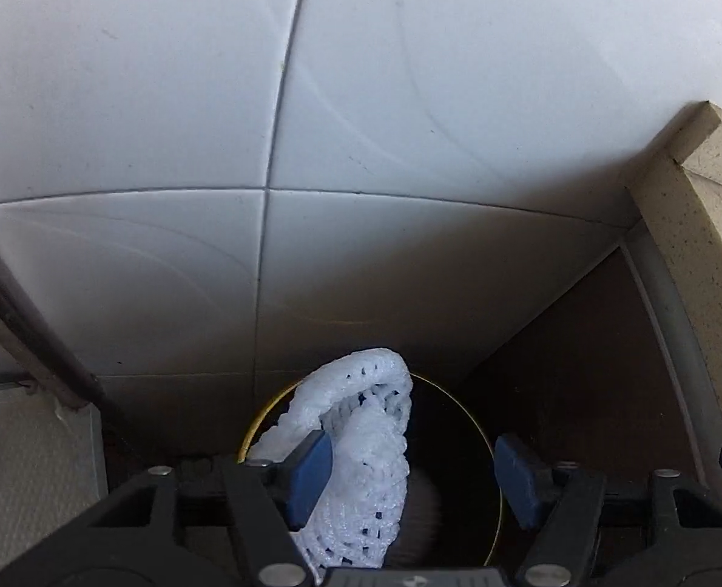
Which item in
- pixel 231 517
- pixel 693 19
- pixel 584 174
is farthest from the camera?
pixel 584 174

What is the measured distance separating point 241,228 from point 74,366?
0.205 m

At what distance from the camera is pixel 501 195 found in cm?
23.4

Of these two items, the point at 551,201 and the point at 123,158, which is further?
the point at 551,201

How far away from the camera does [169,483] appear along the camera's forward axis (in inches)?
3.30

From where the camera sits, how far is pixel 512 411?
38.1 centimetres

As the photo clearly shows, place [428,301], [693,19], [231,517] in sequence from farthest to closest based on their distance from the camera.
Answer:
[428,301], [693,19], [231,517]

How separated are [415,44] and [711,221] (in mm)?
166

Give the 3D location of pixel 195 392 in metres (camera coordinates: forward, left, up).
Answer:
(0.402, 0.157, -0.089)

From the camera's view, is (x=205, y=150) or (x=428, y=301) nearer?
(x=205, y=150)

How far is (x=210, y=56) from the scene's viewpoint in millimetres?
145

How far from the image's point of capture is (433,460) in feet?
1.321

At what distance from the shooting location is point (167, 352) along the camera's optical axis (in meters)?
0.330

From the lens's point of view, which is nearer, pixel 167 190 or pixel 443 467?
pixel 167 190

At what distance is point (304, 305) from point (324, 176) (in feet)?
0.377

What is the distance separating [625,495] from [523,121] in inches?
6.52

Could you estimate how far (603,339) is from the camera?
277 mm

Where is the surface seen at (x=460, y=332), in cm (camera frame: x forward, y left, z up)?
(37.2, -8.2, -3.2)

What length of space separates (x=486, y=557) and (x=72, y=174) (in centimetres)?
39.3

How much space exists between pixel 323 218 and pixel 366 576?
0.195 meters

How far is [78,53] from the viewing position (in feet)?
0.415

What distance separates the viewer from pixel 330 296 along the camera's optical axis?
30.0 cm

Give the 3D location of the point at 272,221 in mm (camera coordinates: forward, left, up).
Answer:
(229, 45, 37)
